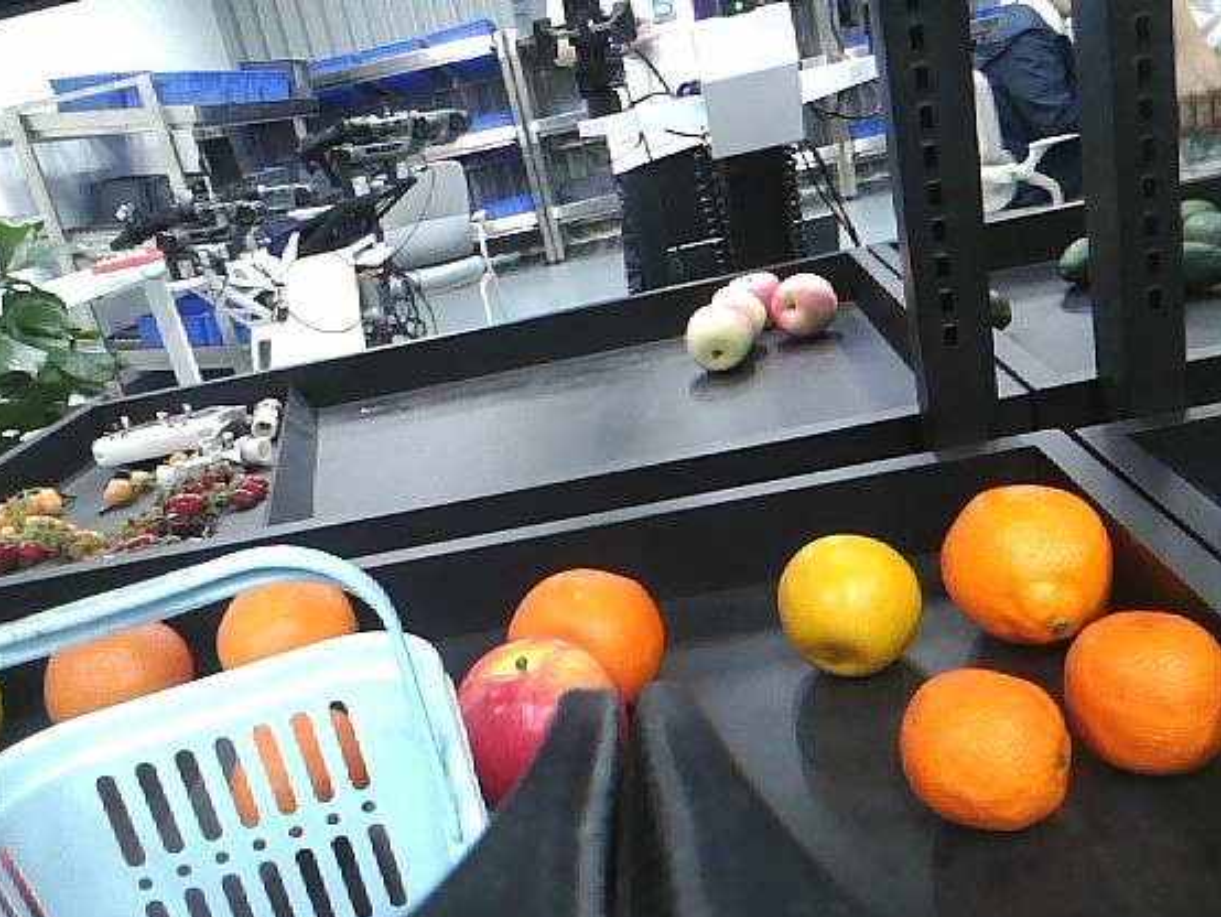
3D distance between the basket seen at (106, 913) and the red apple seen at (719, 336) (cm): 97.5
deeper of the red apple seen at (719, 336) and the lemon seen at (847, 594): red apple
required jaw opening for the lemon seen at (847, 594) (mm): 81
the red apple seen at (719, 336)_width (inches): 3.1
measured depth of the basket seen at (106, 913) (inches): 18.5
